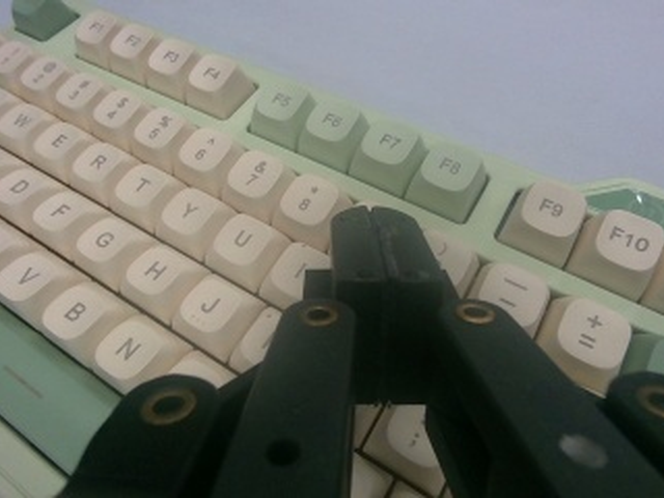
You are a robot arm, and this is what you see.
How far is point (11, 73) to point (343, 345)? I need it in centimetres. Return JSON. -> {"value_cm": 16.9}
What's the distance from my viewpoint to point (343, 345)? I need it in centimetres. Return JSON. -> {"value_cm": 6.5}
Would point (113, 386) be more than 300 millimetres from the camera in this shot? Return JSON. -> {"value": false}
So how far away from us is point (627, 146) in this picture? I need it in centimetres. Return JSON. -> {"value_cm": 17.9}
